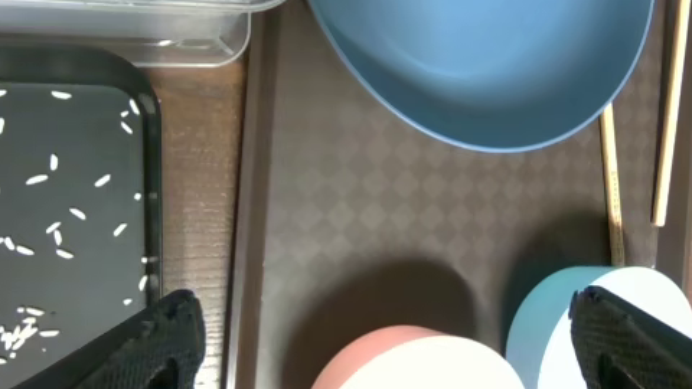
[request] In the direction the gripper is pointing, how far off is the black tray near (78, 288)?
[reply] Still 82 mm.
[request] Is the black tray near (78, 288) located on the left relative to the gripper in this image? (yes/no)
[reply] Yes
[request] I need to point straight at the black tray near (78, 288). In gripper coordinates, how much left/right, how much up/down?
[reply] Move the gripper 131 mm left and 71 mm down.
